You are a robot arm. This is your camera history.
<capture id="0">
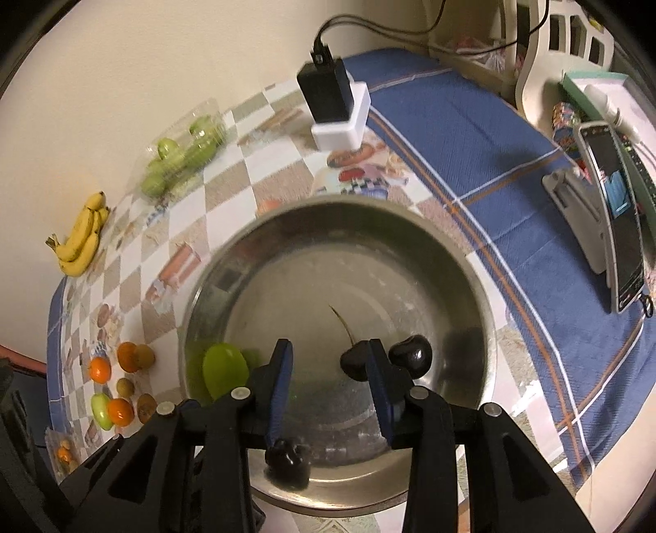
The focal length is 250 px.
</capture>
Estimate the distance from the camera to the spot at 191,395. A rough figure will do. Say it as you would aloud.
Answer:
Seventeen centimetres.
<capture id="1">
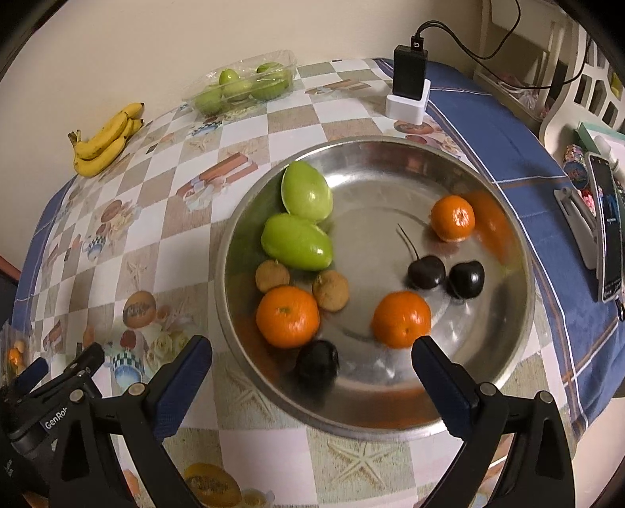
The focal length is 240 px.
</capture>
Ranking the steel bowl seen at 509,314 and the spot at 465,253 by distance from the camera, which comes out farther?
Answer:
The spot at 465,253.
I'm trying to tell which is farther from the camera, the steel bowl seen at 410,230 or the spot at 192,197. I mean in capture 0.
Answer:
The spot at 192,197.
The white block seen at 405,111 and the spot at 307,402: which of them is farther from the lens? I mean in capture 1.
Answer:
The white block seen at 405,111.
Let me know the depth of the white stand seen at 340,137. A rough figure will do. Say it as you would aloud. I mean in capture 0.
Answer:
Twenty-three centimetres.
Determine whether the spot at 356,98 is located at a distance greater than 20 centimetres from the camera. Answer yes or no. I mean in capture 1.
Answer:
Yes.
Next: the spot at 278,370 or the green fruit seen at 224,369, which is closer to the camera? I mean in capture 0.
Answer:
The spot at 278,370.
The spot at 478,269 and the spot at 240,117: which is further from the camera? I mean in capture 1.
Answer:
The spot at 240,117.
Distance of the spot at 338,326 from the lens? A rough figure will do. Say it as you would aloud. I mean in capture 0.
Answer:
Nineteen centimetres.
